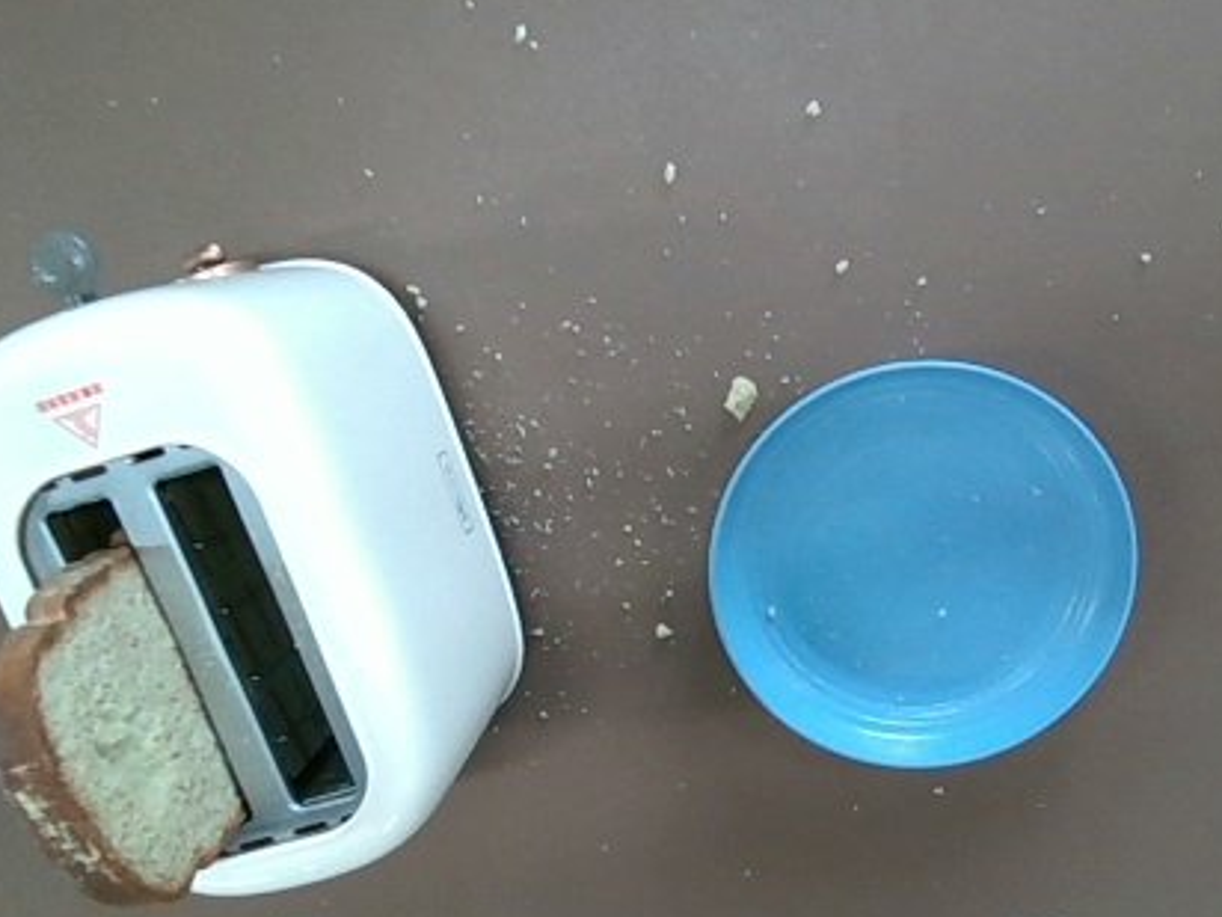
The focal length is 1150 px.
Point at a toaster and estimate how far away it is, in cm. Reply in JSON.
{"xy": [241, 419], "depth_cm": 37.9}
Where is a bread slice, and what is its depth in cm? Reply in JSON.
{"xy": [117, 770], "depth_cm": 36.0}
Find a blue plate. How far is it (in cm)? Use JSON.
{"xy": [926, 559], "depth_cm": 54.9}
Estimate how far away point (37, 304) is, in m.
0.53
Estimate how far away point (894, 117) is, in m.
0.50
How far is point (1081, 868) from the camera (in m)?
0.60
